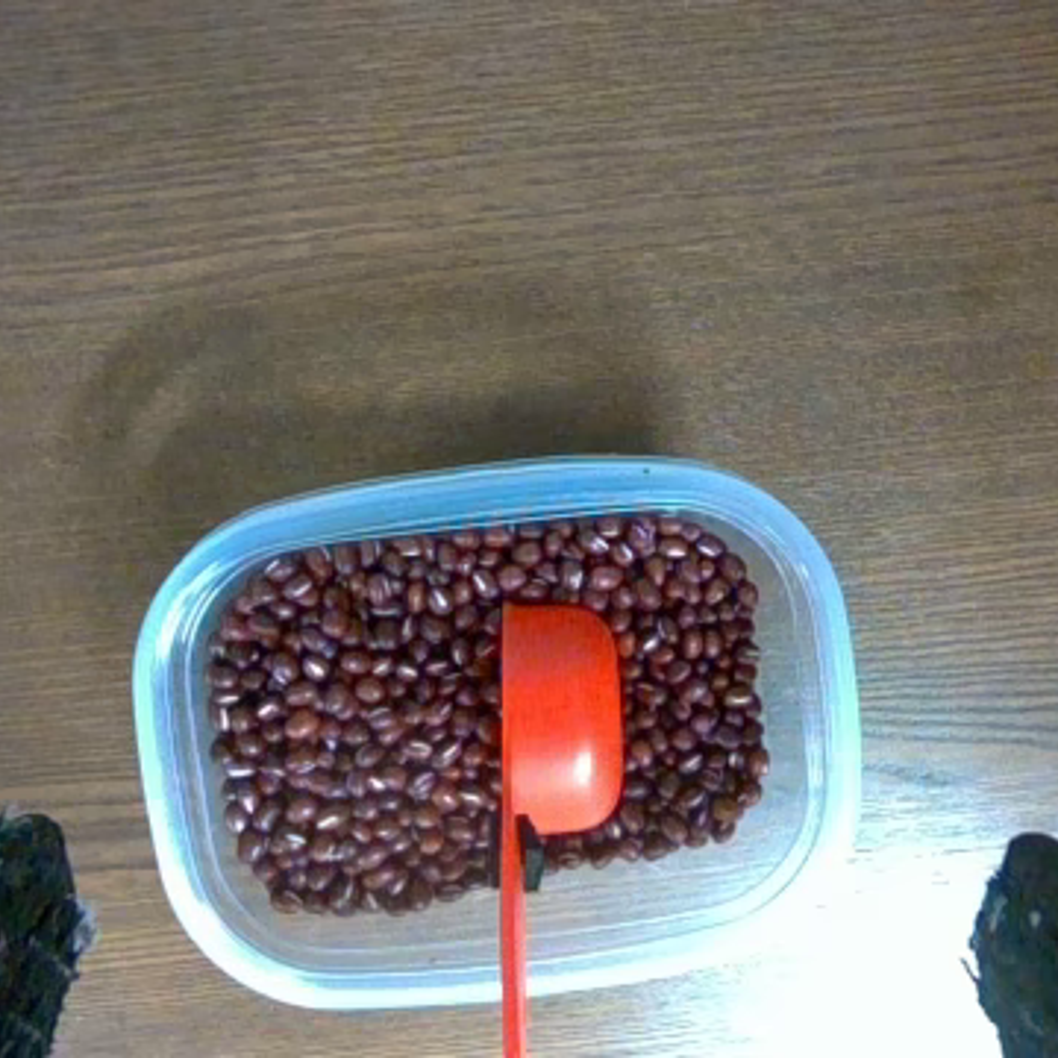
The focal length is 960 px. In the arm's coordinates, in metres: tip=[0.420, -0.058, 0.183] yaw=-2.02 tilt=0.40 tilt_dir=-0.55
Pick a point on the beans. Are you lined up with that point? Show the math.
Beans: pixel (345, 736)
Where the gripper would land: (522, 662)
Offset right in the image ≈ -0.041 m
Offset up in the image ≈ -0.019 m
Image right, in the arm's axes = (cos(yaw), sin(yaw)) = (cos(-2.02), sin(-2.02)) = (-0.434, -0.901)
Image up, in the arm's axes = (-sin(yaw), cos(yaw)) = (0.901, -0.434)
Move = offset right · image right + offset up · image up = -0.041 · (-0.434, -0.901) + (-0.019) · (0.901, -0.434) = (0.001, 0.045) m
Goal = tip + move = (0.420, -0.058) + (0.001, 0.045) = (0.421, -0.013) m
Length of the move = √(0.001² + 0.045²) = 0.045 m
Lined up (within 0.02 m)? 0.045 ≥ 0.02, so no
